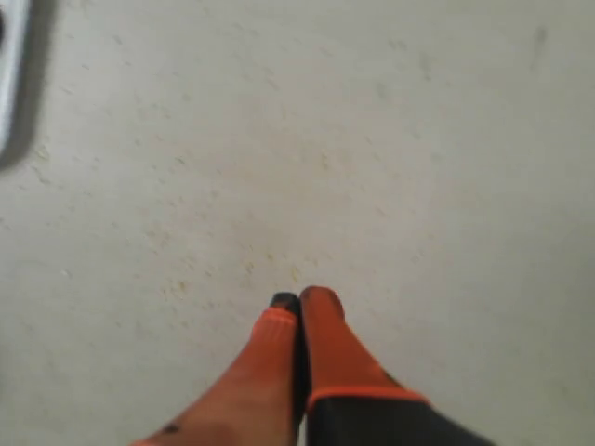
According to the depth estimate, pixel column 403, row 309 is 25.8 cm from the camera.
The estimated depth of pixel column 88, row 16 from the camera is 24.6 cm.
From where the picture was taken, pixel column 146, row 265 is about 26.5 cm away.
